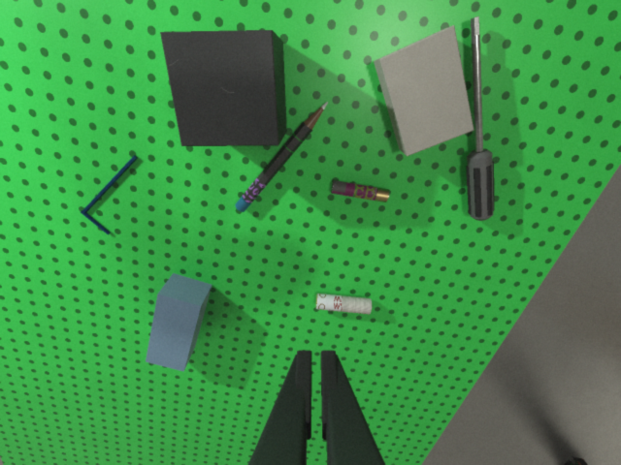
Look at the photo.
camera-to-cube at (227,86) distance: 7 inches
the screwdriver at (478,156) depth estimate: 9 inches
the pencil at (278,160) to the block at (425,92) dist: 4 inches
farther object (the pencil at (278,160) | pixel (167,328)): pixel (167,328)
the battery at (360,191) vs the block at (425,92) farther: the battery
the hex key at (103,192) camera depth: 10 inches
